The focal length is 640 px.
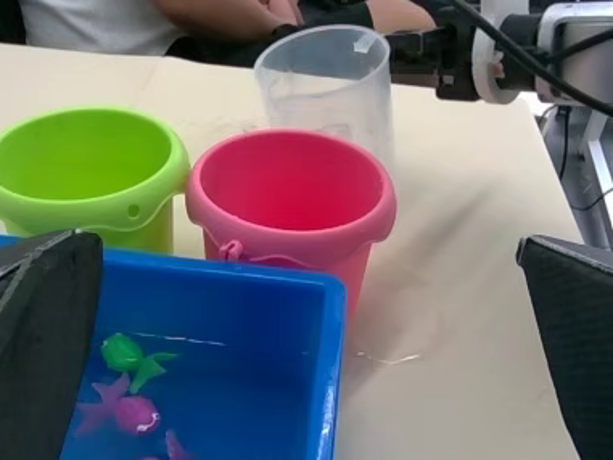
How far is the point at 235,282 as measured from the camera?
0.313 metres

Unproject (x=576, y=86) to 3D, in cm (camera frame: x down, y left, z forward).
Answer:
(-8.8, -16.4, 38.4)

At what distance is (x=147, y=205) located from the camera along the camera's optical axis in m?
0.346

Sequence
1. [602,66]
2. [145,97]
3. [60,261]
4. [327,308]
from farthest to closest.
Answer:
[145,97], [602,66], [327,308], [60,261]

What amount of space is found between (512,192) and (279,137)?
24.2 cm

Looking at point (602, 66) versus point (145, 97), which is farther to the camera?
point (145, 97)

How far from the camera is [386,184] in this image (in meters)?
0.365

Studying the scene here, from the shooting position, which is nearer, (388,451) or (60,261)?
(60,261)

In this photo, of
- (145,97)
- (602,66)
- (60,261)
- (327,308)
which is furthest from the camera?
(145,97)

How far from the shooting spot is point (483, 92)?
429 mm

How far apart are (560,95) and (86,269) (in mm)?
368

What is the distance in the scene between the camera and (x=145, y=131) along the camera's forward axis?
0.411 m

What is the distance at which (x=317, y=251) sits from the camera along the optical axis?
32.7 centimetres

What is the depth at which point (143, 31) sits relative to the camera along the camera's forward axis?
38.59 inches

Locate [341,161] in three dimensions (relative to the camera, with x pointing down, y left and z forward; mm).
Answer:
(-43, -22, 402)

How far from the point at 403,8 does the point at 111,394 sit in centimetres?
78.1

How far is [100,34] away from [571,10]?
2.560 feet

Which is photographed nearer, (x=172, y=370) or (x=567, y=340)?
(x=567, y=340)

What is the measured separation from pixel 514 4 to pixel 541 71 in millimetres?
58

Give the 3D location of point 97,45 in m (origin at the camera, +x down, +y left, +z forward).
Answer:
(-0.289, 0.329, 0.981)

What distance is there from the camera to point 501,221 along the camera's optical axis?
511 millimetres

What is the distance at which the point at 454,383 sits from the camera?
37.2cm

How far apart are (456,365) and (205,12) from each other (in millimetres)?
715
